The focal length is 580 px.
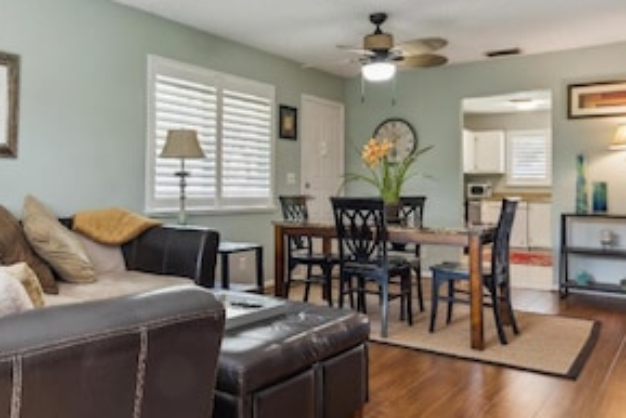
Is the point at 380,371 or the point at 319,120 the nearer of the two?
the point at 380,371

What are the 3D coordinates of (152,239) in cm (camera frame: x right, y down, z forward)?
(-109, 20, 376)

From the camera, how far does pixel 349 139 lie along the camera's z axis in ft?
25.1

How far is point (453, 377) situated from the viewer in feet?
11.2

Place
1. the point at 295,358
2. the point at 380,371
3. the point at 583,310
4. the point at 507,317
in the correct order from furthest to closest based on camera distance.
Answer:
1. the point at 583,310
2. the point at 507,317
3. the point at 380,371
4. the point at 295,358

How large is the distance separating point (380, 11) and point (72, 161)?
273 centimetres

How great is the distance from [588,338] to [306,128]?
11.7 feet

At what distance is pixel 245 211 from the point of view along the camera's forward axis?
5.80 metres

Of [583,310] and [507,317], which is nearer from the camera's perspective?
[507,317]

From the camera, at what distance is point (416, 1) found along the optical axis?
468 cm

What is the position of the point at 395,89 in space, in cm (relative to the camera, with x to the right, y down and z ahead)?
(91, -145, 740)

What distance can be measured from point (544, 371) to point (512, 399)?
587 mm

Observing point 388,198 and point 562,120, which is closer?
point 388,198

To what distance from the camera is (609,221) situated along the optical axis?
6441 mm

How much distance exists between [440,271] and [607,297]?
2637mm

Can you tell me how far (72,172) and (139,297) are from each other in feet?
10.1

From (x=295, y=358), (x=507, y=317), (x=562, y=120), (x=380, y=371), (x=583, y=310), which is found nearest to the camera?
(x=295, y=358)

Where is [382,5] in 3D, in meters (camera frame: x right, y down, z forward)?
(0.49, -1.59, 4.74)

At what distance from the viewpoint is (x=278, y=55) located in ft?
20.6

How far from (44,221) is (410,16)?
135 inches

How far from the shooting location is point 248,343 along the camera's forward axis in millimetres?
2086

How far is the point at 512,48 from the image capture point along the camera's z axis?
6420 millimetres

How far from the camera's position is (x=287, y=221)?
5184 mm
